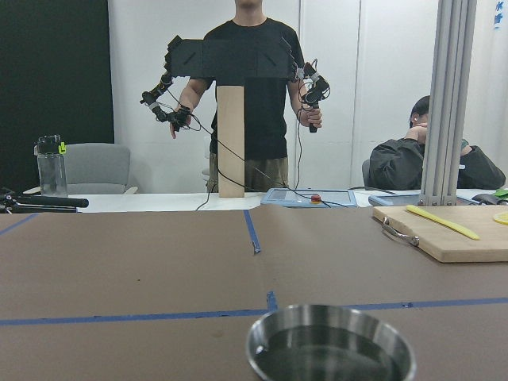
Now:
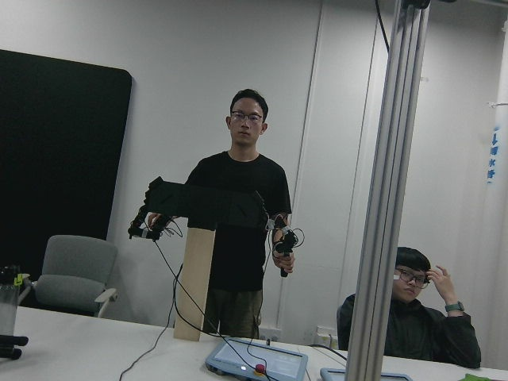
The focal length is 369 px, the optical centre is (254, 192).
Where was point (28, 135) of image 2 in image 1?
[5, 43]
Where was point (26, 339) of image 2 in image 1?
[87, 201]
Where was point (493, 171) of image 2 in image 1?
[501, 15]
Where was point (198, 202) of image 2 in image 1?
[222, 56]
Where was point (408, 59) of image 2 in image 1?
out of view
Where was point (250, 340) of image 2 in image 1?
[294, 188]
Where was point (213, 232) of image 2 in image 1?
[242, 88]
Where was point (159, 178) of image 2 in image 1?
[177, 37]
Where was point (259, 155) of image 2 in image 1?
[267, 19]
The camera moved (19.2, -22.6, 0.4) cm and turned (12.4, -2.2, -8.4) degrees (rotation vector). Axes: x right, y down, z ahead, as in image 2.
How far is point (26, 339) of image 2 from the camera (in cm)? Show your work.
Match in image 1: (87, 201)
Lens distortion: small
Without the rotation = (87, 201) rotated by (-12.4, 2.2, 8.4) degrees = (95, 257)
Shift in y = 257 − 339 = -82 px
Pixels from centre = 257 − 192 = 65 px
Depth = (focal length × move down − pixels from centre × move ahead) ÷ shift = (369 × (-22.6) − 65 × 0.4) ÷ (-82) = (-8339.4 − 26) ÷ (-82) = -8365.4 ÷ (-82) = 102.0 cm
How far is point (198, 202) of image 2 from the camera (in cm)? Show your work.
Match in image 1: (222, 56)
Lens distortion: small
Without the rotation = (222, 56) rotated by (-12.4, 2.2, 8.4) degrees = (251, 139)
Shift in y = 139 − 202 = -63 px
Pixels from centre = 139 − 192 = -53 px
Depth = (focal length × move down − pixels from centre × move ahead) ÷ shift = (369 × (-22.6) − (-53) × 0.4) ÷ (-63) = (-8339.4 − (-21.2)) ÷ (-63) = -8318.2 ÷ (-63) = 132.0 cm
